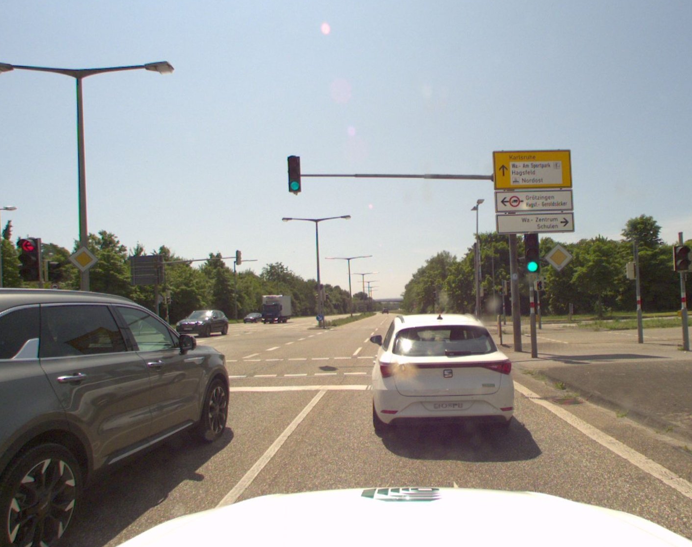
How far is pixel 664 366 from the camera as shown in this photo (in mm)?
9537

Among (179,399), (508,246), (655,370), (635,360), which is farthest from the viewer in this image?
(508,246)

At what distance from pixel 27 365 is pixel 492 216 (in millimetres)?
14019

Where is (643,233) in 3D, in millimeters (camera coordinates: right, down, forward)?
(33580, -4501, 50788)

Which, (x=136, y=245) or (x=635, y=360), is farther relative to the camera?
(x=136, y=245)

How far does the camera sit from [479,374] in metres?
4.99

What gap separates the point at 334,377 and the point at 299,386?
4.06 feet

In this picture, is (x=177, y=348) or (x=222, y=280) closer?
(x=177, y=348)

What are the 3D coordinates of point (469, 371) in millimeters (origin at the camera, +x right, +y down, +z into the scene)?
(1356, 1044, 4984)

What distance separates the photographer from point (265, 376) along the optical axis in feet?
36.4

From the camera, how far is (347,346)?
19.9m

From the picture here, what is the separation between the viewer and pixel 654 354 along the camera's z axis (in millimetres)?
12405

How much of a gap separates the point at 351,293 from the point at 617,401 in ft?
207

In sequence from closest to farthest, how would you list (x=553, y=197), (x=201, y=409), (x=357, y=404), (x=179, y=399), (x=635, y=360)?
(x=179, y=399) < (x=201, y=409) < (x=357, y=404) < (x=635, y=360) < (x=553, y=197)

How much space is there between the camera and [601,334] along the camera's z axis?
71.0 ft

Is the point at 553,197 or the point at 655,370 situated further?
the point at 553,197

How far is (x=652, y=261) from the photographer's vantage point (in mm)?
48432

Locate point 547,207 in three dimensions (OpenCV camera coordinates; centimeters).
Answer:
(660, -212, 1509)

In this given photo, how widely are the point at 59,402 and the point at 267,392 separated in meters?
6.00

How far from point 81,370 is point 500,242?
5903 centimetres

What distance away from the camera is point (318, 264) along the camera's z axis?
39.8 meters

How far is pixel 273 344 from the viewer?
21.8 m

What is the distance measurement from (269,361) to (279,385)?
512 cm
